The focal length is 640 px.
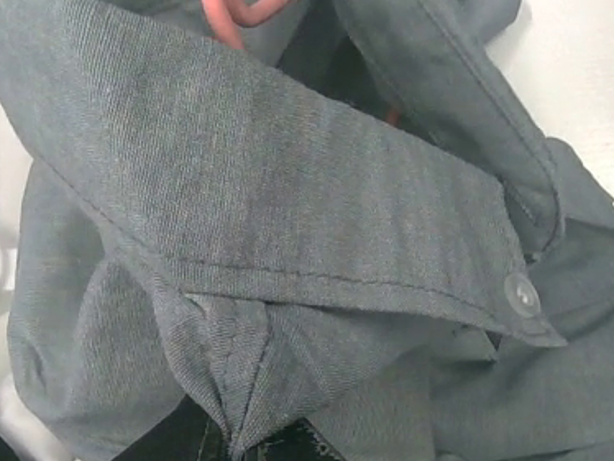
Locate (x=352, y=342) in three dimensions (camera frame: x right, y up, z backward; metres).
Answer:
(0.008, -0.020, -0.114)

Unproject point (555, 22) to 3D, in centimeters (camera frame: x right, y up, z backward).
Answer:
(15.7, 13.1, -41.6)

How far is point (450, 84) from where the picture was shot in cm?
16.5

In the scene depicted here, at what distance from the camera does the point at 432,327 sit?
13.1 centimetres

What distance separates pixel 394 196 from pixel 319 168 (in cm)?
2.0

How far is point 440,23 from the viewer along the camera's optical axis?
155 millimetres

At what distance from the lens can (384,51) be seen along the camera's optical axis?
0.562 feet

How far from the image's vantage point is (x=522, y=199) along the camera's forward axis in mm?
180

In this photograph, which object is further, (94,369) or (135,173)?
(94,369)

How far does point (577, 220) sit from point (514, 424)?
12.0 cm

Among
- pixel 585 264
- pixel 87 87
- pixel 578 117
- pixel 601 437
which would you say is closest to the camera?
pixel 87 87

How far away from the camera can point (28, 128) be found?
11.7 cm

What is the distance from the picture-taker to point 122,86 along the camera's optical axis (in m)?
0.101

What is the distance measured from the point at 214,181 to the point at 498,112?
9.0 cm

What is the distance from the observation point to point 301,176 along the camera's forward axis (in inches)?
4.42

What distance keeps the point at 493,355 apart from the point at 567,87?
185mm

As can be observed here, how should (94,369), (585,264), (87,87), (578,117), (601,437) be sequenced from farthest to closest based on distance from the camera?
(578,117), (585,264), (601,437), (94,369), (87,87)

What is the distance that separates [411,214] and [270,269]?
0.126ft

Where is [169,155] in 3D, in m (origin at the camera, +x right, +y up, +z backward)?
(-0.022, 0.012, -0.102)

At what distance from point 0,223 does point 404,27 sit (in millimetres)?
380

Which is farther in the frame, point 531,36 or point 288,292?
point 531,36

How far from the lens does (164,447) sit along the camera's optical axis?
0.089 metres

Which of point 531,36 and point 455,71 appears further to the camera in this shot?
point 531,36
